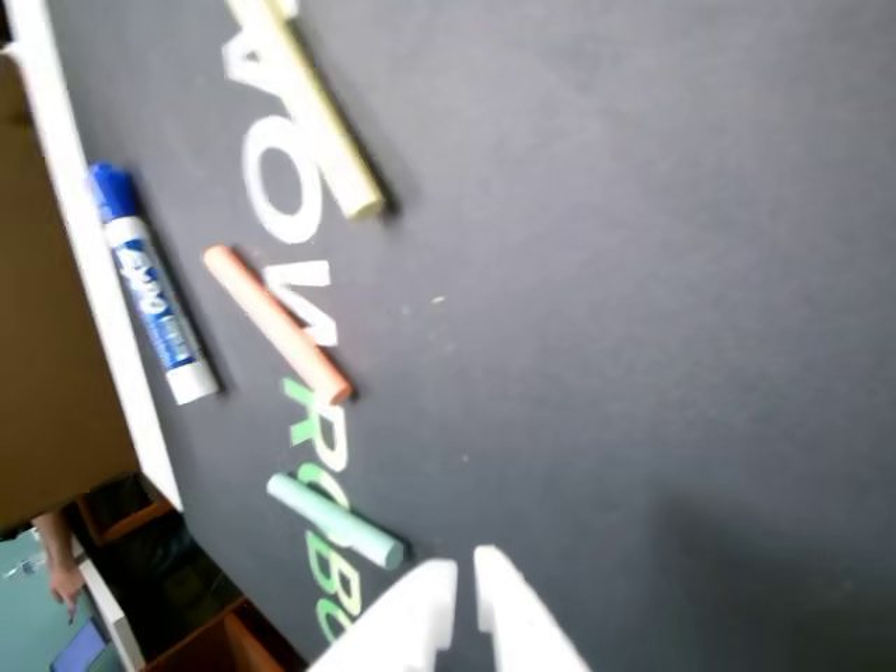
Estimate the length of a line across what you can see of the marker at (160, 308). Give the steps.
Actual size ≈ 11.9 cm
Opposite edges: (99, 164), (198, 398)
Apparent size = sqrt((198 - 99)^2 + (398 - 164)^2) = 254 px
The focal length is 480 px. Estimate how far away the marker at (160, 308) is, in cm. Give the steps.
Depth = focal length * actual size / apparent size = 480 * 11.9 / 254 = 22.5 cm
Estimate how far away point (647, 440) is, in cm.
10.2
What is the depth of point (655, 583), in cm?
11.2
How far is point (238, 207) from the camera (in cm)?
18.0
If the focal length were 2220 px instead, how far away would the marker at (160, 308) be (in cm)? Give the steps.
Depth = focal length * actual size / apparent size = 2220 * 11.9 / 254 = 104.0 cm
